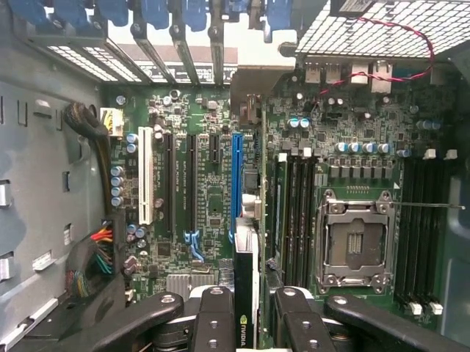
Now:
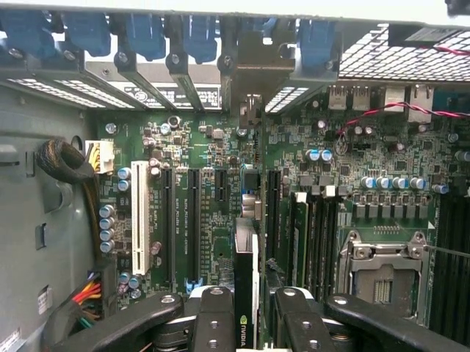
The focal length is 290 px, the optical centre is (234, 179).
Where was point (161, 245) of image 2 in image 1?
[163, 201]
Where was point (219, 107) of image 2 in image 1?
[213, 82]
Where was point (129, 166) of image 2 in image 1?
[136, 132]
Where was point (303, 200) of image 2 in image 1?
[284, 160]
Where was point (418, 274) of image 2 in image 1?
[386, 227]
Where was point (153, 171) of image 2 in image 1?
[156, 136]
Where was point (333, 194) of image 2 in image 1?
[309, 155]
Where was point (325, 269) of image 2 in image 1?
[305, 223]
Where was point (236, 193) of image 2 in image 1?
[228, 157]
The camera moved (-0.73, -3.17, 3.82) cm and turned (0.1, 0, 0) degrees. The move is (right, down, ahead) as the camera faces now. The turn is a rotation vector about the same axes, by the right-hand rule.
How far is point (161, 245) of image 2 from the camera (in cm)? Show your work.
In image 1: (163, 201)
Lens distortion: small
With the camera's turn undone = (163, 201) rotated by (-0.1, 0, 0) degrees = (163, 202)
Shift in y = 202 - 245 = -43 px
Pixels from centre = 202 - 179 = 23 px
Depth = (focal length * move down - pixels from centre * move ahead) / shift = (290 * (-3.17) - 23 * 3.82) / (-43) = (-919.3 - 87.86) / (-43) = -1007.16 / (-43) = 23.4 cm
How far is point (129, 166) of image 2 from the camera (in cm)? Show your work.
In image 1: (136, 132)
Lens distortion: small
With the camera's turn undone = (136, 132) rotated by (-0.1, 0, 0) degrees = (136, 133)
Shift in y = 133 - 166 = -33 px
Pixels from centre = 133 - 179 = -46 px
Depth = (focal length * move down - pixels from centre * move ahead) / shift = (290 * (-3.17) - (-46) * 3.82) / (-33) = (-919.3 - (-175.72)) / (-33) = -743.58 / (-33) = 22.5 cm
